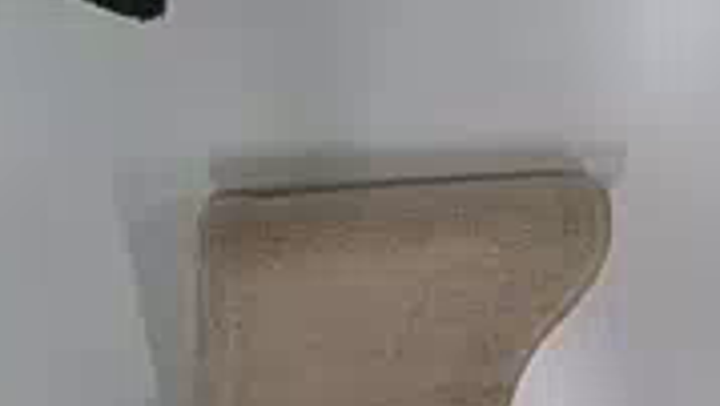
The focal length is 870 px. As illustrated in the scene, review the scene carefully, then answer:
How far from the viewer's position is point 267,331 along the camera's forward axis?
1.315 ft

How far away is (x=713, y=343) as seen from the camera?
573 millimetres

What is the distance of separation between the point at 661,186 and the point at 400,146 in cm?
14.8

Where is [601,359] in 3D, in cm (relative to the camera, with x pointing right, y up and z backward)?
(15.8, -10.3, -55.1)

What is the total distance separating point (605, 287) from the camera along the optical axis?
0.49 m

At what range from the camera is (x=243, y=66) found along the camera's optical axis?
319 mm

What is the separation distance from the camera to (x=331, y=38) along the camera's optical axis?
317 millimetres

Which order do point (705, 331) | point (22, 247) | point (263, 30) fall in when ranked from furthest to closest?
point (705, 331) > point (22, 247) > point (263, 30)

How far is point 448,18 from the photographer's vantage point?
1.054 feet

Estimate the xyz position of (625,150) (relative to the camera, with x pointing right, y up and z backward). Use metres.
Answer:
(0.124, 0.025, -0.396)

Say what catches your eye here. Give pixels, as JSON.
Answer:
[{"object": "towel", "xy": [368, 375]}]

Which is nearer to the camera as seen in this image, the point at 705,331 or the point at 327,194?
the point at 327,194

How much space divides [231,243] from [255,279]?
0.02m

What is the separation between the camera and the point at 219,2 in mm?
297

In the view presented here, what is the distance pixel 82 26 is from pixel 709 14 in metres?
0.23

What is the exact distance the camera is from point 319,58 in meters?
0.32

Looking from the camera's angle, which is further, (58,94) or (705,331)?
(705,331)

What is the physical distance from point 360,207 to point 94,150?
10.4 cm
